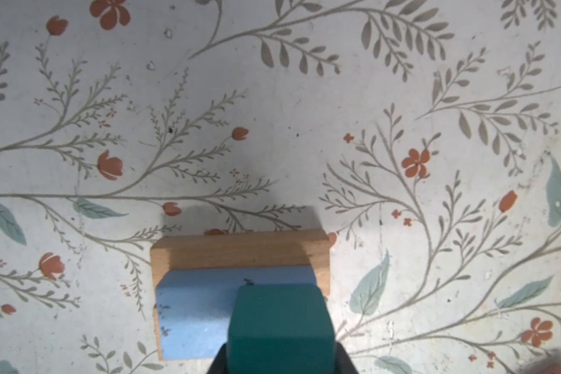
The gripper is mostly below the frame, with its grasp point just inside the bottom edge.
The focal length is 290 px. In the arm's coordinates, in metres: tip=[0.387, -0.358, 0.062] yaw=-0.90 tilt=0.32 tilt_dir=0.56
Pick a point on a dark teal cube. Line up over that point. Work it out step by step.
Dark teal cube: at (280, 361)
Going straight down, the gripper lands at: (278, 362)
Gap right in the picture ≈ 0.000 m
Gap up in the picture ≈ 0.011 m
Picture right, in the arm's axes = (cos(yaw), sin(yaw)) = (cos(-0.90), sin(-0.90)) = (0.622, -0.783)
Picture up, in the arm's axes = (-sin(yaw), cos(yaw)) = (0.783, 0.622)
Move = gap right × picture right + gap up × picture up = 0.000 × (0.622, -0.783) + 0.011 × (0.783, 0.622) = (0.009, 0.007) m
Target = tip + move = (0.387, -0.358) + (0.009, 0.007) = (0.396, -0.351) m
Distance to move = √(0.009² + 0.007²) = 0.011 m
Lined up before the move (within 0.02 m)? 0.011 < 0.02, so yes
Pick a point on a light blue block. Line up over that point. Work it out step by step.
Light blue block: at (193, 316)
Going straight down, the gripper lands at: (278, 362)
Gap right in the picture ≈ -0.031 m
Gap up in the picture ≈ 0.006 m
Picture right, in the arm's axes = (cos(yaw), sin(yaw)) = (cos(-0.90), sin(-0.90)) = (0.622, -0.783)
Picture up, in the arm's axes = (-sin(yaw), cos(yaw)) = (0.783, 0.622)
Move = gap right × picture right + gap up × picture up = -0.031 × (0.622, -0.783) + 0.006 × (0.783, 0.622) = (-0.015, 0.028) m
Target = tip + move = (0.387, -0.358) + (-0.015, 0.028) = (0.372, -0.330) m
Distance to move = √((-0.015)² + 0.028²) = 0.032 m
Lined up before the move (within 0.02 m)? 0.032 ≥ 0.02, so no
